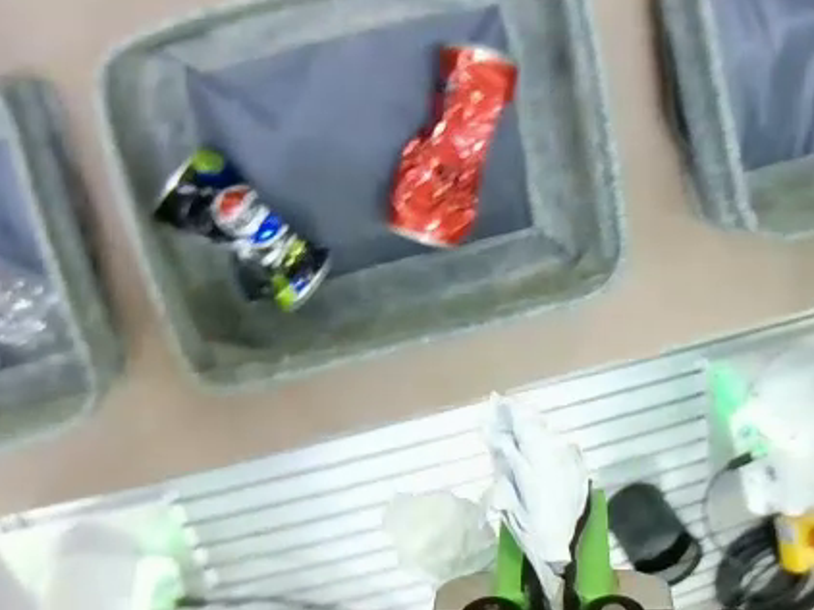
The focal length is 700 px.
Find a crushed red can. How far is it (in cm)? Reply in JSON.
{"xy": [434, 199], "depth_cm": 42.1}
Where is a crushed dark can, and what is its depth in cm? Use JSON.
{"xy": [207, 199], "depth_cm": 37.7}
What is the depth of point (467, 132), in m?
0.406
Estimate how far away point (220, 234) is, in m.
0.396
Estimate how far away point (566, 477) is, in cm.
13.2
